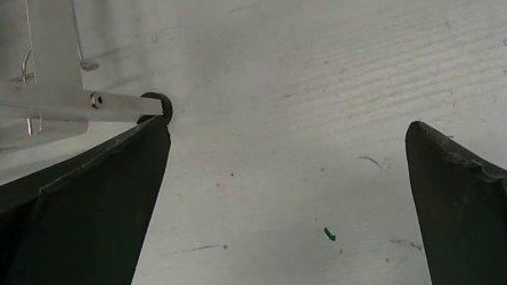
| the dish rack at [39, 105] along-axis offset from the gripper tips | 2.5 cm. |
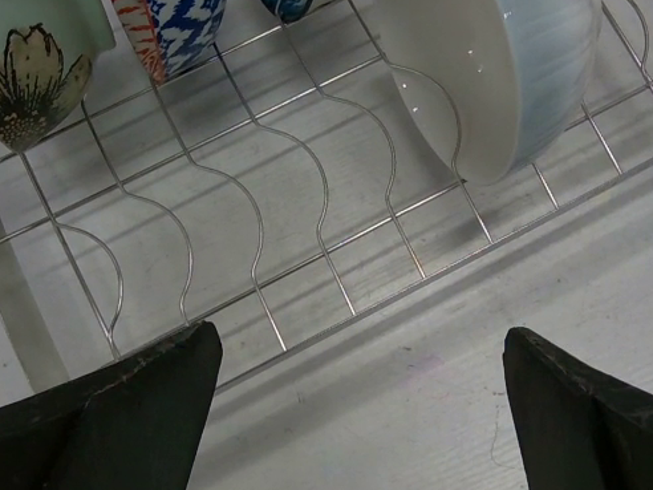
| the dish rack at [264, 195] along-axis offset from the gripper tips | 15.5 cm. |
